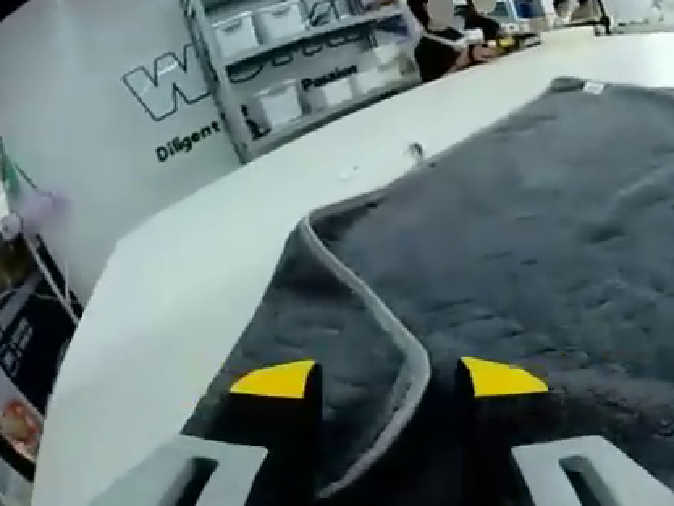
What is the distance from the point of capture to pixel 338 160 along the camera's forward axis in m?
0.539

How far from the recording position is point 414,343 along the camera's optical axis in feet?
0.461

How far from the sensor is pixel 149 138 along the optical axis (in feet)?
7.033

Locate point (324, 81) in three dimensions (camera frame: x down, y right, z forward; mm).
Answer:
(-1421, -141, 2626)

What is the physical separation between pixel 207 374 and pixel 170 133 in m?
2.495

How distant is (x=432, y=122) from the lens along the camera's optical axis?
1.759 ft

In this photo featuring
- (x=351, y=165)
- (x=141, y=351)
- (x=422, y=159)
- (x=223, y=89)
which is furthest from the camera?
(x=223, y=89)

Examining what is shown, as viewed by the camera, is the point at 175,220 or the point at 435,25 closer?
the point at 175,220

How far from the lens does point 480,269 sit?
0.179 metres

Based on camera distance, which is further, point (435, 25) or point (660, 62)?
point (435, 25)

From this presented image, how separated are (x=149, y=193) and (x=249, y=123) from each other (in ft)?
2.996

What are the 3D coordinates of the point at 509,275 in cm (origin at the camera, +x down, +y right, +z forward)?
(1.4, 9.0, 16.4)

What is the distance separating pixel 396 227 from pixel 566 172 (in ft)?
0.477

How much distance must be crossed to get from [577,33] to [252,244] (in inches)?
59.41

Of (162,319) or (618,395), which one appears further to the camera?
(162,319)

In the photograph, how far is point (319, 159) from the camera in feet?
2.012

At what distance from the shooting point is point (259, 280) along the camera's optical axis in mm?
291

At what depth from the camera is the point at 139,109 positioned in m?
2.045

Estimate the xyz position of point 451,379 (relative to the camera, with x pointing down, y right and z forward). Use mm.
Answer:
(52, 45, 128)

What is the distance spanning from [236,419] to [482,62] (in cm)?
153.6

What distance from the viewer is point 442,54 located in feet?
4.581

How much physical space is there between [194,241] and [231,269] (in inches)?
7.00

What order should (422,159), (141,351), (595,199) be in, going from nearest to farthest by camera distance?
(595,199)
(141,351)
(422,159)
